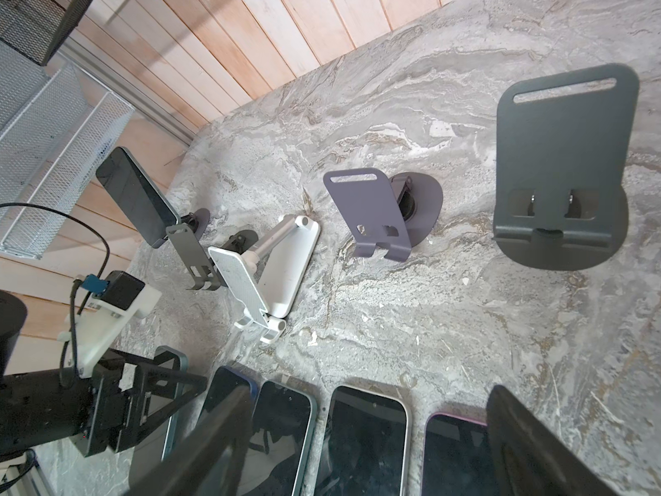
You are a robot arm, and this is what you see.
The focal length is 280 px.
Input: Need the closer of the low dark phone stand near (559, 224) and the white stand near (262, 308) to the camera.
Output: low dark phone stand
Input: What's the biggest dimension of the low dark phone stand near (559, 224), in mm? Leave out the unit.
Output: 118
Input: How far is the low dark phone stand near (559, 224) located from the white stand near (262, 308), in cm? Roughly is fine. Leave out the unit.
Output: 26
